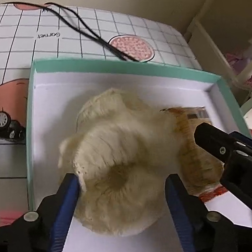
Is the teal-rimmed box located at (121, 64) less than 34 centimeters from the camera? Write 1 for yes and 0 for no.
1
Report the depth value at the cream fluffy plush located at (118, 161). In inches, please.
About 5.3 inches from the camera.
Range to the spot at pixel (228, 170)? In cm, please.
That's 9.0 centimeters.
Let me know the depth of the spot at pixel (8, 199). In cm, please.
The depth is 12.6 centimeters.
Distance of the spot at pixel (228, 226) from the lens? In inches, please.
That's 2.7 inches.
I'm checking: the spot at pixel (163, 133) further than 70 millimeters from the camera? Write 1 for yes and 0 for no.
1
